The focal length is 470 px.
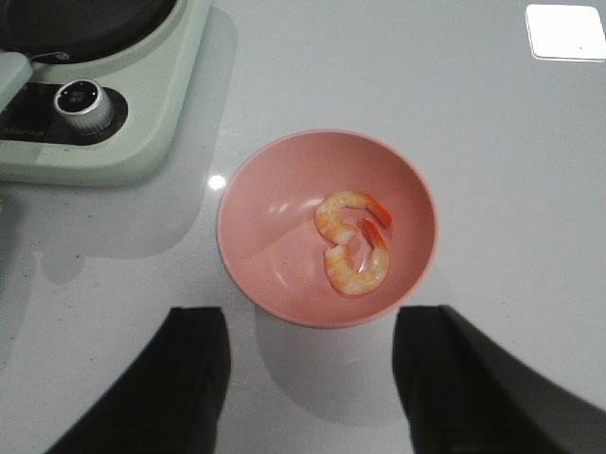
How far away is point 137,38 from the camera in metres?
0.360

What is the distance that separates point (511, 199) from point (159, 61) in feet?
0.927

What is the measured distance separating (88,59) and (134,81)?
0.146 feet

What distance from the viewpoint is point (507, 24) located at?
1.427 feet

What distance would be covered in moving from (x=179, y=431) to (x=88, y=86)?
29.4cm

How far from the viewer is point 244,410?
0.293 m

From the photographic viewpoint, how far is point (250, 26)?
1.460 ft

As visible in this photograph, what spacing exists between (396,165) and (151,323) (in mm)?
197

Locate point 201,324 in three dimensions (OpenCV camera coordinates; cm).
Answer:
(-2.2, 2.4, 10.2)

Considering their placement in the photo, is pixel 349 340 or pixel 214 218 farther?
pixel 214 218

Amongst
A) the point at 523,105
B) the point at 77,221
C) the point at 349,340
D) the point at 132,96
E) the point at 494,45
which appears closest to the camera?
the point at 349,340

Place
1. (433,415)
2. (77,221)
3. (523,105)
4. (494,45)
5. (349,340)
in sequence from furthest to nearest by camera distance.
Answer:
(494,45), (523,105), (77,221), (349,340), (433,415)

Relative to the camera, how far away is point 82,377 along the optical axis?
0.305 m

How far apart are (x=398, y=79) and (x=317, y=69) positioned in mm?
72

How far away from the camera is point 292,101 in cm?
40.3

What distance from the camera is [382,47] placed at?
1.404ft

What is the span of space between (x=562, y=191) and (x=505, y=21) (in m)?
0.183

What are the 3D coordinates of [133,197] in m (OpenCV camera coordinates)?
(-0.130, -0.015, 0.365)

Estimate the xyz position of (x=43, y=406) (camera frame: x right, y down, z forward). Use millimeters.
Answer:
(-163, 121, 298)

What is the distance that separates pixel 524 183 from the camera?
1.176 ft

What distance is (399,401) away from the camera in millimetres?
291

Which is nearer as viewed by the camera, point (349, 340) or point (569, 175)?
point (349, 340)
